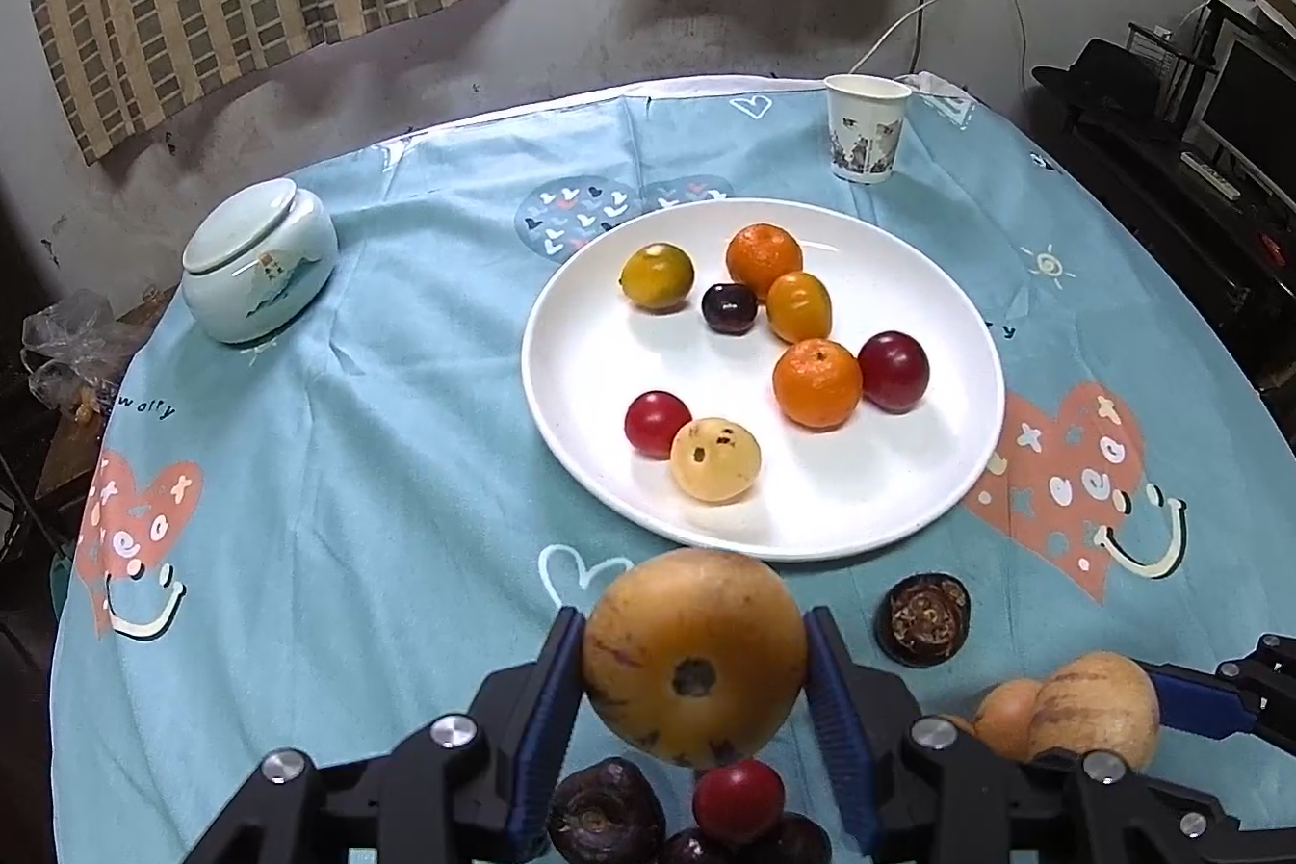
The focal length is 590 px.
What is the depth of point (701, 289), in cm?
35.2
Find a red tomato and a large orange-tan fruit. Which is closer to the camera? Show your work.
Red tomato: pixel (651, 425), depth ≈ 26.8 cm
Large orange-tan fruit: pixel (693, 641), depth ≈ 10.3 cm
Compare the depths: 10.3 < 26.8
Answer: large orange-tan fruit
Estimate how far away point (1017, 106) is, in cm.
102.1
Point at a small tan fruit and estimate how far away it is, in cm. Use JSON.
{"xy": [1101, 698], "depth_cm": 11.3}
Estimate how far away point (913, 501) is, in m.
0.261
